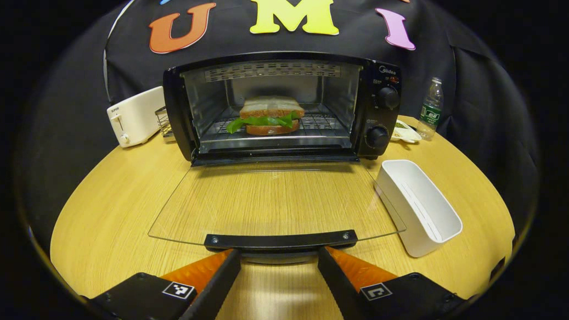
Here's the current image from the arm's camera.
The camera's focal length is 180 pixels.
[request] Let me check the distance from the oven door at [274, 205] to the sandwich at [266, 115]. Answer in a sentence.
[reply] The estimated distance from the sandwich at [266, 115] to the oven door at [274, 205] is 14.4 cm.
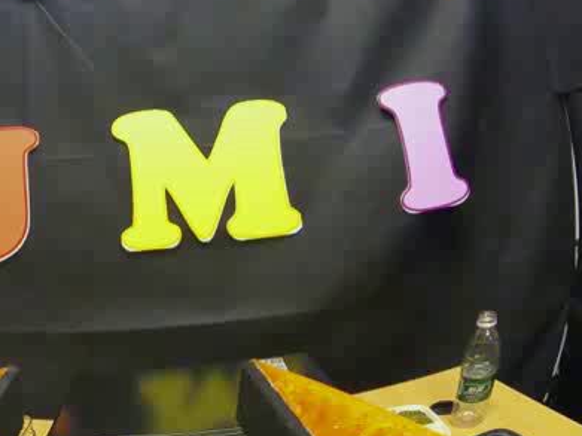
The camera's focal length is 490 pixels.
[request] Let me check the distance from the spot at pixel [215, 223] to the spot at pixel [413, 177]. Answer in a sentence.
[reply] The estimated distance from the spot at pixel [413, 177] to the spot at pixel [215, 223] is 40.1 cm.
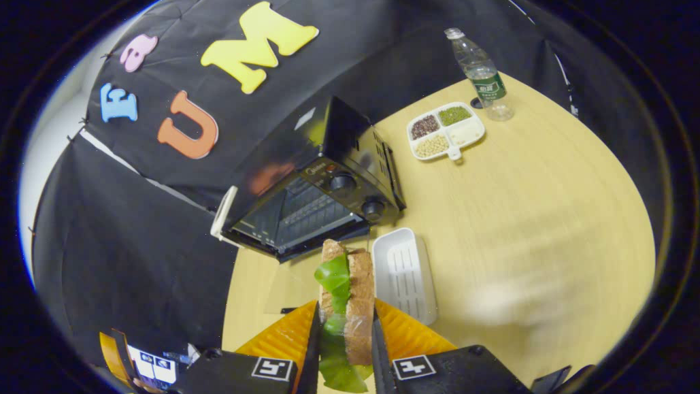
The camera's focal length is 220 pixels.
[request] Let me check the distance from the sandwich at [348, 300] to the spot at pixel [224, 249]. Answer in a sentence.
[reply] The estimated distance from the spot at pixel [224, 249] to the sandwich at [348, 300] is 119.7 cm.
